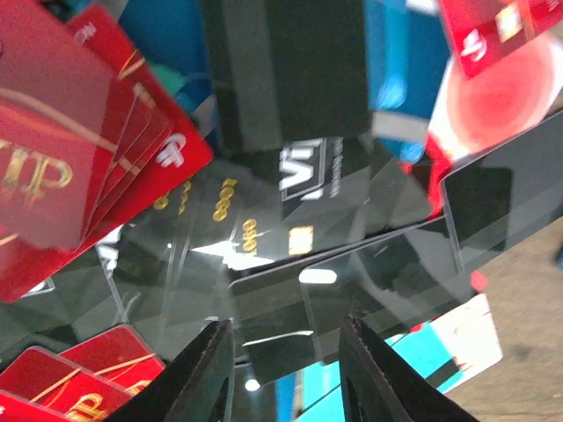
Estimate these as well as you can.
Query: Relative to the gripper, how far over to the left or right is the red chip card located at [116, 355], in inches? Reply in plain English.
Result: Measured sideways from the fingers, the position of the red chip card located at [116, 355] is 2.6 in left.
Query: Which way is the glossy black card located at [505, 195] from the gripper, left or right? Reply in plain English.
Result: To center on the glossy black card located at [505, 195], the arm must translate right.
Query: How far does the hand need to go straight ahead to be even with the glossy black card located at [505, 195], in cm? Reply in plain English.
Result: Looking down the gripper's axis, the fingertips are behind the glossy black card located at [505, 195] by 7.7 cm.
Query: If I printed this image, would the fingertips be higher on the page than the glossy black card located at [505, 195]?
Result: Nope.
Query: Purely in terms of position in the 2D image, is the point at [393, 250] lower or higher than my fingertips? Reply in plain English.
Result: In the 2D image, the point at [393, 250] appears higher than the fingertips.
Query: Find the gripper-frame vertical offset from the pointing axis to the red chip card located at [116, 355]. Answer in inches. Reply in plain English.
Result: The gripper's vertical error to the red chip card located at [116, 355], expressed in its own frame, is 1.4 in down.
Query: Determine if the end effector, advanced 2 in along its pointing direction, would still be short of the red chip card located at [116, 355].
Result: Nope.
